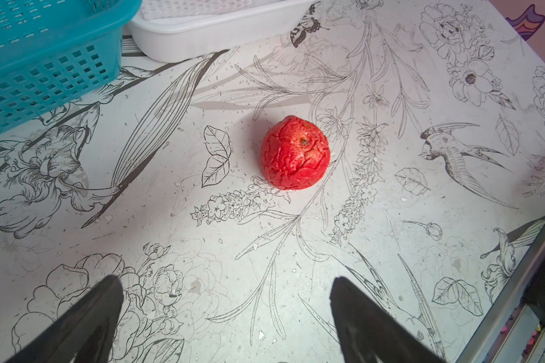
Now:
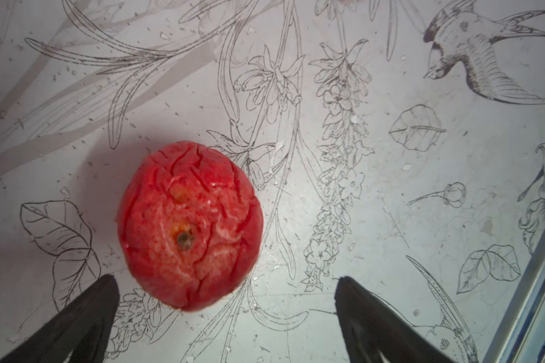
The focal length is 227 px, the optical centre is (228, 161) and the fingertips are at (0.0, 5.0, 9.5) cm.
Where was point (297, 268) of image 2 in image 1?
[328, 225]
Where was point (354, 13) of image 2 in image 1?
[383, 110]
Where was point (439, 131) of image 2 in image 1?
[426, 188]
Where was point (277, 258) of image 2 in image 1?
[318, 212]
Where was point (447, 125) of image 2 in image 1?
[431, 187]
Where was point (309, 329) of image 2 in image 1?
[327, 268]
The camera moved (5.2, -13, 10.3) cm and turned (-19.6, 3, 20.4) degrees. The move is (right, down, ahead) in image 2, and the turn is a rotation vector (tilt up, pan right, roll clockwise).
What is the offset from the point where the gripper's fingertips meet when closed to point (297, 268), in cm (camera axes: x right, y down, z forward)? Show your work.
In image 1: (328, 225)
Lens distortion: small
With the camera's turn undone = (328, 225) rotated by (19.6, -3, -20.4) degrees = (315, 111)
Disparity in y = 111 - 268 = -157 px
Pixels from centre = 111 - 161 = -50 px
Depth = (focal length * move down - pixels from centre * move ahead) / disparity = (227 * (-13) - (-50) * 10.3) / (-157) = (-2951 - (-515)) / (-157) = -2436 / (-157) = 15.5 cm
Right of the camera: about 4.8 cm
Down from the camera: about 6.9 cm
From the fingertips = (right, down, depth) - fingertips = (4.8, 6.9, 15.5) - (0.0, 5.0, 9.5) = (4.8, 1.9, 6.0) cm
Would the fingertips close on that exact spot? no
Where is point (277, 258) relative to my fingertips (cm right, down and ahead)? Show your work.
In image 1: (318, 212)
Lens distortion: small
With the camera's turn undone = (318, 212) rotated by (19.6, -3, -20.4) degrees = (303, 103)
Disparity in y = 103 - 258 = -155 px
Pixels from centre = 103 - 161 = -58 px
Depth = (focal length * move down - pixels from centre * move ahead) / disparity = (227 * (-13) - (-58) * 10.3) / (-155) = (-2951 - (-597.4)) / (-155) = -2353.6 / (-155) = 15.2 cm
Right of the camera: about 3.3 cm
Down from the camera: about 6.1 cm
From the fingertips = (right, down, depth) - fingertips = (3.3, 6.1, 15.2) - (0.0, 5.0, 9.5) = (3.3, 1.1, 5.7) cm
Would the fingertips close on that exact spot? no
